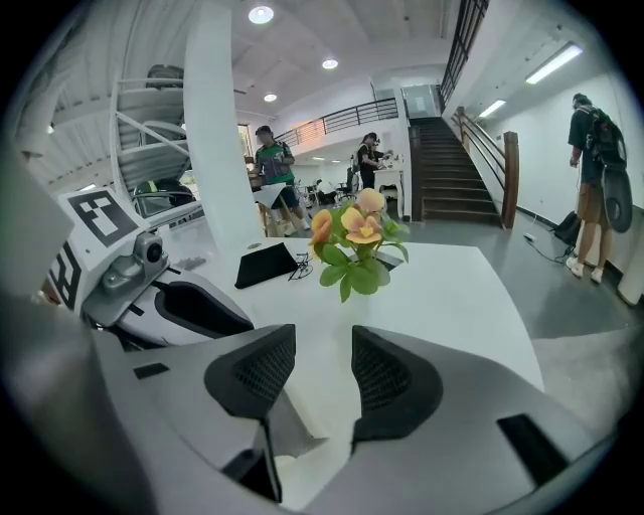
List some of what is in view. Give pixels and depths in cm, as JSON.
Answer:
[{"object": "case", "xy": [266, 266], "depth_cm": 36.5}]

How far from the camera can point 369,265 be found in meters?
0.135

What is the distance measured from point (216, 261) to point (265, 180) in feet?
5.108

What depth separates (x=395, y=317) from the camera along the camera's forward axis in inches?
7.02

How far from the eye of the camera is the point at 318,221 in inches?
6.93

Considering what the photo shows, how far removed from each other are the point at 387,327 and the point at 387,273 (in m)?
0.085

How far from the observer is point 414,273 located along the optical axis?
25.2cm

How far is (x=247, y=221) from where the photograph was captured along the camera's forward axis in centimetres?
85.7

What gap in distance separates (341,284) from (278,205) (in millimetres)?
1915

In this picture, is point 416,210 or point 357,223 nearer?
point 357,223

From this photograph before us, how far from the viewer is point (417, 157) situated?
1.596 m

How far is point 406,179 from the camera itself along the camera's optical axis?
72.13 inches

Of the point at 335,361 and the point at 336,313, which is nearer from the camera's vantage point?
the point at 335,361

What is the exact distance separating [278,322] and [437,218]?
246.6 centimetres

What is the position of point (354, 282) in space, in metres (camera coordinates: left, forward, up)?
(-0.027, 0.134, -0.027)

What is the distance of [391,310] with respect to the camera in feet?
0.626

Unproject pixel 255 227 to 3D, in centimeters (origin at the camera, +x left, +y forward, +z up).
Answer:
(43.8, 90.3, 15.5)

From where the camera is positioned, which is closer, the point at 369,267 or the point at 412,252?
the point at 369,267
